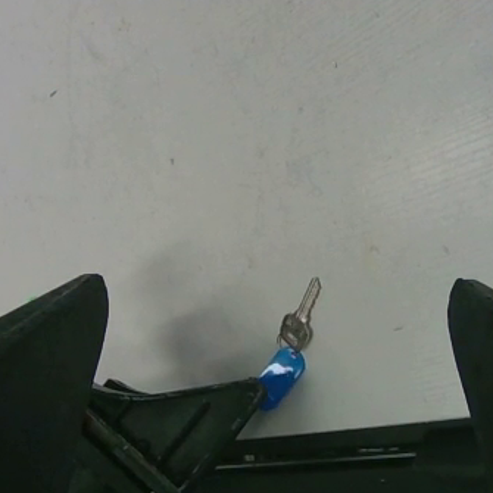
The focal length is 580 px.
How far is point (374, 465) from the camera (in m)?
0.360
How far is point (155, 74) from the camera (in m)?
0.457
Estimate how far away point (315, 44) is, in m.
0.361
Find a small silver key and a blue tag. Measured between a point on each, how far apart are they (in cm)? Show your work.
Small silver key: at (296, 333), depth ≈ 38.9 cm
Blue tag: at (286, 367), depth ≈ 38.6 cm
Gap across the image ≈ 2.3 cm
Depth gap = 38.9 − 38.6 = 0.3 cm
Distance = √(gap across the image² + depth gap²) = √(2.3² + 0.3²) = 2.3 cm
